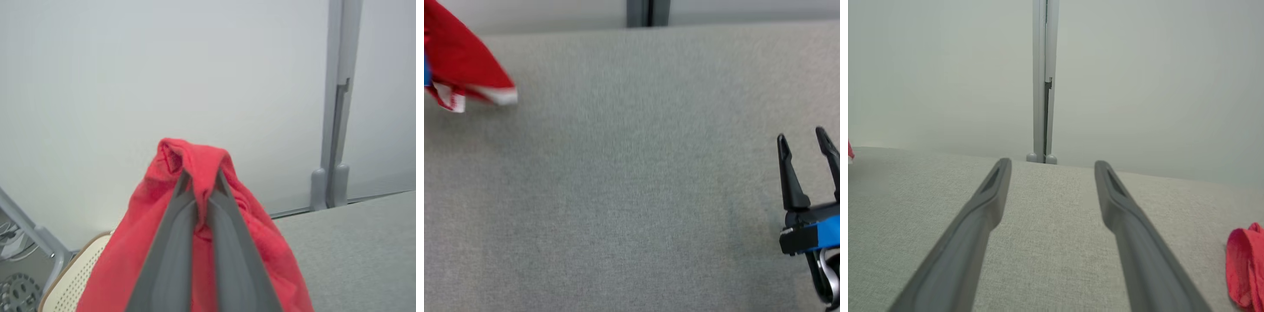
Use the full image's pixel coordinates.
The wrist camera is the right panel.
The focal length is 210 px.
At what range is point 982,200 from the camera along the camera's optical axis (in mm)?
78

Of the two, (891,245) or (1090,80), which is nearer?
(891,245)

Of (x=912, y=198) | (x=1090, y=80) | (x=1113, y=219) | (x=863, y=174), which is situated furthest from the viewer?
(x=1090, y=80)

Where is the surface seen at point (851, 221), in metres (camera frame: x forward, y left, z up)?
(0.268, 0.271, -0.086)

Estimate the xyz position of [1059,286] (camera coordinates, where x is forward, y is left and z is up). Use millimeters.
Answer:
(209, -3, -129)

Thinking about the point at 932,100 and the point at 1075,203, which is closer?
the point at 1075,203

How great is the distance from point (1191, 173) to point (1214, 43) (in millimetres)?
376

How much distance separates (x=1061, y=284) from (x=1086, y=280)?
26mm

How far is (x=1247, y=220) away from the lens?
0.315 m

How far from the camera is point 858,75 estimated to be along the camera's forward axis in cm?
72.4

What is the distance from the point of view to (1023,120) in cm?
70.5

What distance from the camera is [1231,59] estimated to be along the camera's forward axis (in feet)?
1.734

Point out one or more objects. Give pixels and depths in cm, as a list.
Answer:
- grey vertical post [1039, 78]: 63.6 cm

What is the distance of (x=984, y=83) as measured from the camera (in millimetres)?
669

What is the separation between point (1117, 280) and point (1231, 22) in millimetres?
641

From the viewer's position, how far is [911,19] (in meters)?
0.615

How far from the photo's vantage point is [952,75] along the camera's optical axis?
672mm

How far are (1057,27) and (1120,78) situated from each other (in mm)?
225
